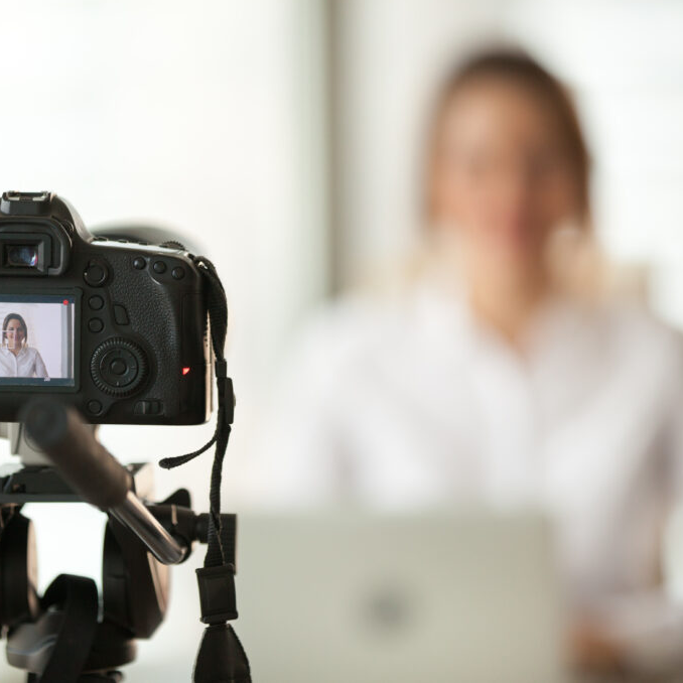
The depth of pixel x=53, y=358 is 76.9 centimetres.
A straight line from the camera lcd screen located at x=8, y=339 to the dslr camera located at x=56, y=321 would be 2.5 centimetres long.
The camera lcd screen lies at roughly 76.3 centimetres from the camera.
